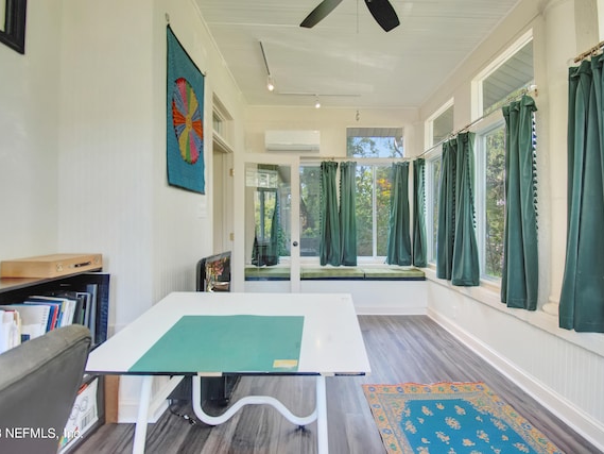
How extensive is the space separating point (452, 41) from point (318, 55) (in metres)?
1.31

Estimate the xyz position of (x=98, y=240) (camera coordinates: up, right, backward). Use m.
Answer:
(-0.09, -1.28, -1.77)

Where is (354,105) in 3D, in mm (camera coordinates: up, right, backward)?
(1796, 769, -4167)

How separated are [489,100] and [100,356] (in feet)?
11.9

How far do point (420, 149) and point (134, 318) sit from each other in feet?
13.4

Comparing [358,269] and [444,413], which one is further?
[358,269]

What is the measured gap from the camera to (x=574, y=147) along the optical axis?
166cm

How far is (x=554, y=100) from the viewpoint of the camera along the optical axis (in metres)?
1.94

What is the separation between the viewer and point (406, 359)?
2598mm

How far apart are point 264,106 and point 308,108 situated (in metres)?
0.65

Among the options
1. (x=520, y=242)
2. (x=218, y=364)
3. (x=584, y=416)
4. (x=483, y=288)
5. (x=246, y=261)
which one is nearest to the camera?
(x=218, y=364)

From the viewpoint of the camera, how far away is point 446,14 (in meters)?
2.38

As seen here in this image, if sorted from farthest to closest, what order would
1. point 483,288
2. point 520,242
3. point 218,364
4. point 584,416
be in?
point 483,288
point 520,242
point 584,416
point 218,364

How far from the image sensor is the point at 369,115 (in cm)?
428

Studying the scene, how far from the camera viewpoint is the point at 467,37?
2.70m

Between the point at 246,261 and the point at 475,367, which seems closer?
the point at 475,367

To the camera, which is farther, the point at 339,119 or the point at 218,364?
the point at 339,119

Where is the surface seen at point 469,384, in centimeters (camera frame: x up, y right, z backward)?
(-123, 131, -219)

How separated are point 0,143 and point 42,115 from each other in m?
0.35

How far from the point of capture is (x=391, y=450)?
155cm

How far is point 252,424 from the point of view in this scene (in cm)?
176

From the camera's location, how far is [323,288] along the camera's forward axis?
394 centimetres

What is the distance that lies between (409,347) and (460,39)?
308 centimetres
